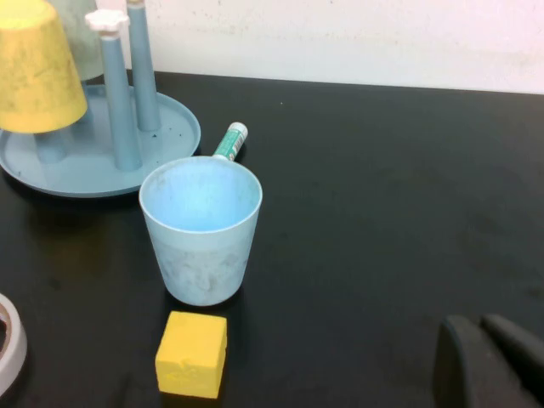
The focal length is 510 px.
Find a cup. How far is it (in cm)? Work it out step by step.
Pixel: (201, 201)
Endpoints: (189, 157), (231, 295)
Apparent size = √((231 - 189)² + (295 - 157)²) = 144 px
Real size ≈ 10.0 cm
Depth = focal length · real size / apparent size = 510 · 10.0 / 144 = 35.4 cm
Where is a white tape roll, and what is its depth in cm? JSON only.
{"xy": [14, 348], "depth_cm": 29.7}
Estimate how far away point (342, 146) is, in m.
0.51
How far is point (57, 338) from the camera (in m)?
0.32
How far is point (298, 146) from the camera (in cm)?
50.6
